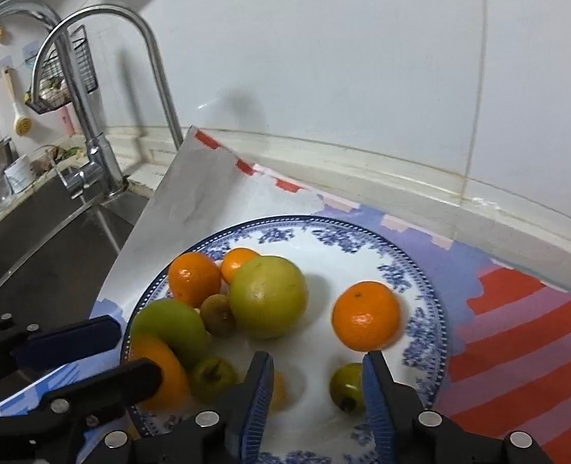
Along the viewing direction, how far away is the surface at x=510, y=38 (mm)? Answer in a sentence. The surface at x=510, y=38 sits 132 mm from the camera.
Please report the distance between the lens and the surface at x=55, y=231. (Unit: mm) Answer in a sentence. From the lens, the surface at x=55, y=231 is about 438 mm away.
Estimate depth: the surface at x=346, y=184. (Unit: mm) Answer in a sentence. From where the picture was taken, the surface at x=346, y=184 is about 276 mm away.
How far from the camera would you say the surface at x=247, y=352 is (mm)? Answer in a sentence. By my estimate, the surface at x=247, y=352 is 190 mm from the camera.
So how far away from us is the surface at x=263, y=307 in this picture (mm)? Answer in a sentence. From the lens, the surface at x=263, y=307 is about 177 mm away.
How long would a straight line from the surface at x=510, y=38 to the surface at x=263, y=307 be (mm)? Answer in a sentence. The Euclidean distance from the surface at x=510, y=38 to the surface at x=263, y=307 measures 232 mm.
